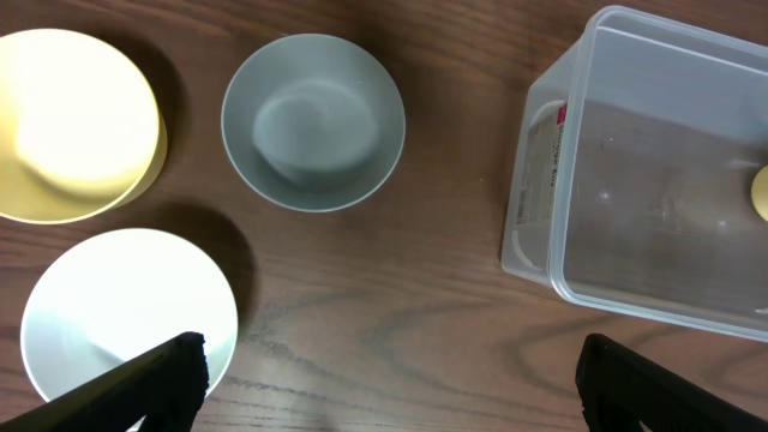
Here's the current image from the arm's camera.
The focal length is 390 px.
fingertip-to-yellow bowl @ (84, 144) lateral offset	21.6 cm to the left.
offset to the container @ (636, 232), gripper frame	21.8 cm to the right, 8.8 cm down, 22.7 cm forward.
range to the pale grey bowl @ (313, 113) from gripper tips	24.1 cm.
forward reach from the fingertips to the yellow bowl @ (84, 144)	19.9 cm.
